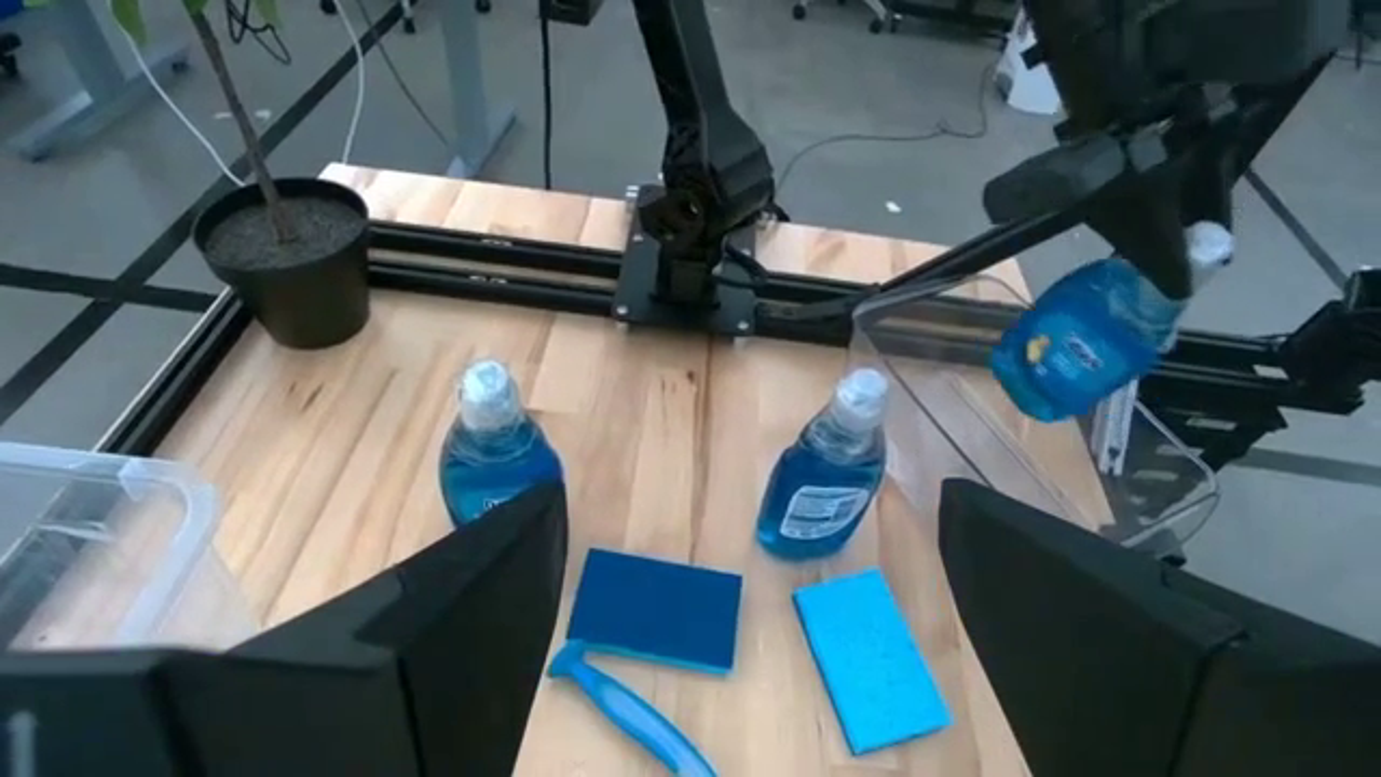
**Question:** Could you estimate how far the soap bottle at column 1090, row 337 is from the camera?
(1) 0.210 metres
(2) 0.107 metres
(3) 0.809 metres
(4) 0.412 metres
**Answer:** (4)

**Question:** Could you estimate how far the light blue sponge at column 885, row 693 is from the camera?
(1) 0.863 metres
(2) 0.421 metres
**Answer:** (2)

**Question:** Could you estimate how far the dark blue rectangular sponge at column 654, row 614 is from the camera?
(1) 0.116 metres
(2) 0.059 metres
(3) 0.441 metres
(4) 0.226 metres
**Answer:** (3)

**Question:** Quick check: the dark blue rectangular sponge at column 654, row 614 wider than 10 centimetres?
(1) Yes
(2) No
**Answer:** (2)

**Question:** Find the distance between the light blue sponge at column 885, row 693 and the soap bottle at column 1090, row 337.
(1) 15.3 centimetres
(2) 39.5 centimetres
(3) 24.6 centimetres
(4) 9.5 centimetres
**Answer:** (3)

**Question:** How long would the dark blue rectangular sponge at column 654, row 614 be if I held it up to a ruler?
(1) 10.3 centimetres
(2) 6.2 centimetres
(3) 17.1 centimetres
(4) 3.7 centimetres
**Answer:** (1)

